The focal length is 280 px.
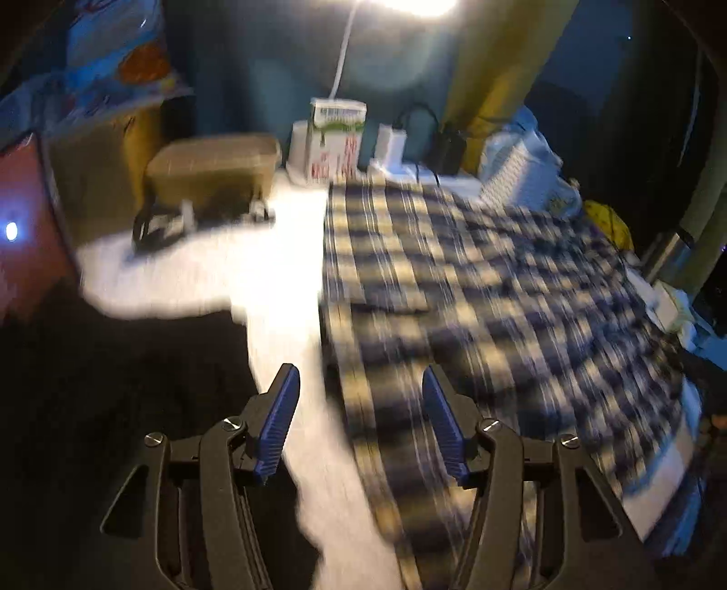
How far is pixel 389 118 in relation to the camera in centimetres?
33.6

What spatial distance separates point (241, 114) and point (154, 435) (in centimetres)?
38.5

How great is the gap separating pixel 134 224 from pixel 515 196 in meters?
0.492

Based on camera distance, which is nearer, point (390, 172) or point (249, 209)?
point (249, 209)

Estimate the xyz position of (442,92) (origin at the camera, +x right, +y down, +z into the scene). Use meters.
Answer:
(0.112, -0.287, 0.296)

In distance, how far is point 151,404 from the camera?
0.114m

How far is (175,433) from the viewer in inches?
4.32

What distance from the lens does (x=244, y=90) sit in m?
0.262

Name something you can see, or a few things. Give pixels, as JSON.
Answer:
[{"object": "pants", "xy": [477, 309]}]

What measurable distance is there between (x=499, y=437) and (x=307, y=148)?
13.56 inches

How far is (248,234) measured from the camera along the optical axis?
25.8 cm

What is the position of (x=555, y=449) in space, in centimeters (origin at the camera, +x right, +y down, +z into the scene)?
(5.9, 4.5, 6.0)

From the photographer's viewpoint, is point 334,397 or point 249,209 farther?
point 249,209

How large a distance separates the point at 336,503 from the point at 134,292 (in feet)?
0.738

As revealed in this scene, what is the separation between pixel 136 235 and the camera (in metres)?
0.189

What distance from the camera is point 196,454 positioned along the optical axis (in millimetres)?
64

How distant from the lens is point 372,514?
0.394 ft

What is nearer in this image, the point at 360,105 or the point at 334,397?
the point at 334,397
